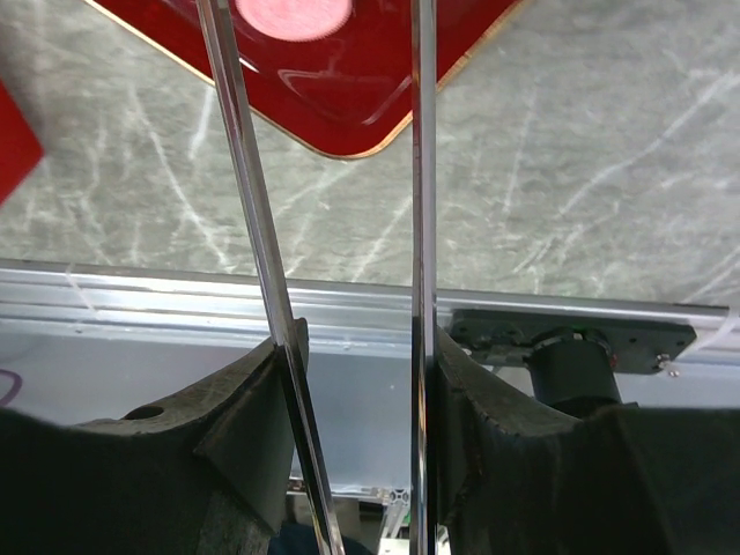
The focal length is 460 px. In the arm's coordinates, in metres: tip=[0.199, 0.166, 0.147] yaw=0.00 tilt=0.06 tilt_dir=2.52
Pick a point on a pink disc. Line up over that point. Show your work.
Pink disc: at (286, 20)
Where the gripper would land: (381, 139)
Offset right in the image ≈ -0.040 m
Offset up in the image ≈ 0.055 m
Image right, in the arm's axes = (cos(yaw), sin(yaw)) = (cos(0.00), sin(0.00)) = (1.000, 0.000)
Image up, in the arm's axes = (-sin(yaw), cos(yaw)) = (0.000, 1.000)
Move = offset right × image right + offset up × image up = -0.040 × (1.000, 0.000) + 0.055 × (0.000, 1.000) = (-0.040, 0.055) m
Goal = tip + move = (0.199, 0.166) + (-0.040, 0.055) = (0.159, 0.221) m
Length of the move = √((-0.040)² + 0.055²) = 0.068 m
Lined up before the move (within 0.02 m)? 0.068 ≥ 0.02, so no
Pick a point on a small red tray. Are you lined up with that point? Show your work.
Small red tray: at (335, 91)
Where the gripper would land: (381, 139)
Offset right in the image ≈ -0.024 m
Offset up in the image ≈ 0.016 m
Image right, in the arm's axes = (cos(yaw), sin(yaw)) = (cos(0.00), sin(0.00)) = (1.000, 0.000)
Image up, in the arm's axes = (-sin(yaw), cos(yaw)) = (0.000, 1.000)
Move = offset right × image right + offset up × image up = -0.024 × (1.000, 0.000) + 0.016 × (0.000, 1.000) = (-0.024, 0.016) m
Goal = tip + move = (0.199, 0.166) + (-0.024, 0.016) = (0.175, 0.182) m
Length of the move = √((-0.024)² + 0.016²) = 0.029 m
Lined up (within 0.02 m)? 0.029 ≥ 0.02, so no
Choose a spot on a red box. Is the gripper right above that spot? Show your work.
Red box: at (21, 150)
Where the gripper would land: (381, 139)
Offset right in the image ≈ -0.200 m
Offset up in the image ≈ -0.014 m
Image right, in the arm's axes = (cos(yaw), sin(yaw)) = (cos(0.00), sin(0.00)) = (1.000, 0.000)
Image up, in the arm's axes = (-sin(yaw), cos(yaw)) = (0.000, 1.000)
Move = offset right × image right + offset up × image up = -0.200 × (1.000, 0.000) + (-0.014) × (0.000, 1.000) = (-0.200, -0.014) m
Goal = tip + move = (0.199, 0.166) + (-0.200, -0.014) = (-0.001, 0.152) m
Length of the move = √((-0.200)² + (-0.014)²) = 0.200 m
Lined up (within 0.02 m)? 0.200 ≥ 0.02, so no
